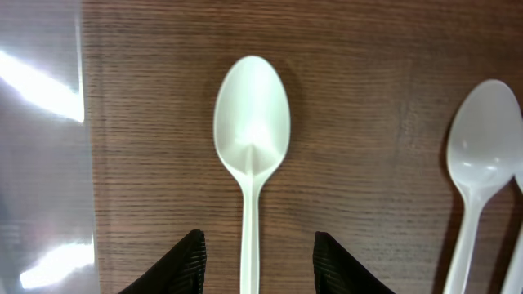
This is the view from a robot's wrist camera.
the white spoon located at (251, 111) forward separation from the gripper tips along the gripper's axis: 0.050 m
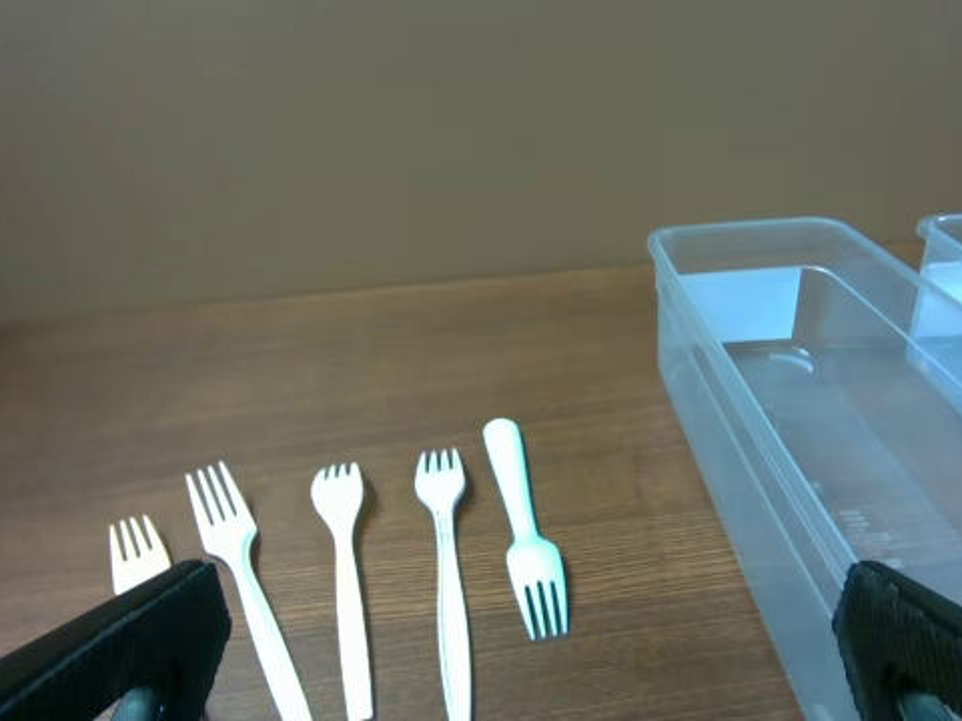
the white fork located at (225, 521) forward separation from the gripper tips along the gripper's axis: 0.210 m
